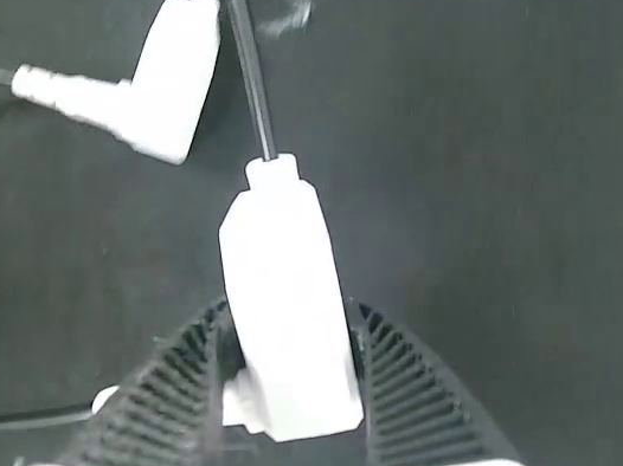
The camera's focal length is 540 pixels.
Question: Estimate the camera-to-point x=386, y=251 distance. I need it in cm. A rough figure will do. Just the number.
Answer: 22

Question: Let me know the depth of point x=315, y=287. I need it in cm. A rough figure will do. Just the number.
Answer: 12

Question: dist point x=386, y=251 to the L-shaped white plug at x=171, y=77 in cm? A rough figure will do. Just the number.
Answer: 11

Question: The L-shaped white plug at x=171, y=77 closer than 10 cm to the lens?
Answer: no

